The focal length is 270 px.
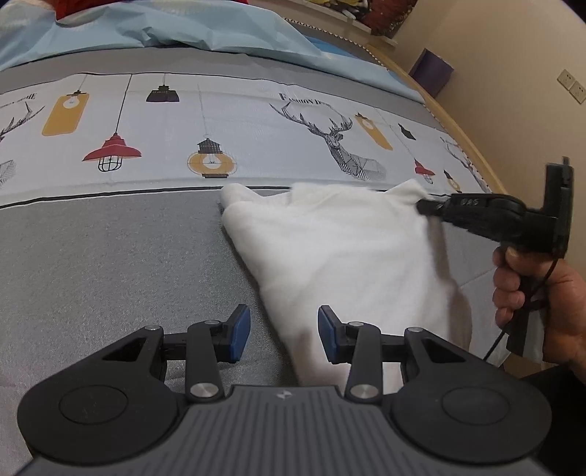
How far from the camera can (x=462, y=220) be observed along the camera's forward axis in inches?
8.92

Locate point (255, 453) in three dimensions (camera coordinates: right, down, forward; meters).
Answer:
(-0.006, 0.040, 0.042)

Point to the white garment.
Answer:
(341,253)

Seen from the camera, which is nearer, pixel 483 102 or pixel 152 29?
pixel 152 29

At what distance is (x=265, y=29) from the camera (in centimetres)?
55.0

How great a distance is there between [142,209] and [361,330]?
25.8 cm

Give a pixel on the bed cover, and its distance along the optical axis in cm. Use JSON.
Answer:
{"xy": [109, 264], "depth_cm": 22.2}

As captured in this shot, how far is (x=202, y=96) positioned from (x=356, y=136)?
12.31 inches

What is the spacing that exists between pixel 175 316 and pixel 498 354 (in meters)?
0.516

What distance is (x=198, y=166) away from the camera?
326 millimetres

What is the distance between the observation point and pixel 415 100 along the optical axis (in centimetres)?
91.8

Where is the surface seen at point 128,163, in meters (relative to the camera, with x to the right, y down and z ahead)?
(-0.197, -0.103, 0.288)

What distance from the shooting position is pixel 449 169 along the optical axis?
0.654 meters

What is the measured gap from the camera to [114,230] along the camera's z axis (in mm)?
240

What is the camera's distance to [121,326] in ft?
0.656

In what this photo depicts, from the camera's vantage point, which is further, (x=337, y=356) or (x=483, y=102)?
(x=483, y=102)

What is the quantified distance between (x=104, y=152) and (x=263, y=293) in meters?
0.271

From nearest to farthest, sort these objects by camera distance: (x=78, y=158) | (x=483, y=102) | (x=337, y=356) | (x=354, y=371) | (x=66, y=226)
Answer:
1. (x=354, y=371)
2. (x=337, y=356)
3. (x=66, y=226)
4. (x=78, y=158)
5. (x=483, y=102)

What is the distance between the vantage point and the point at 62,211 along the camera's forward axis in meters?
0.222
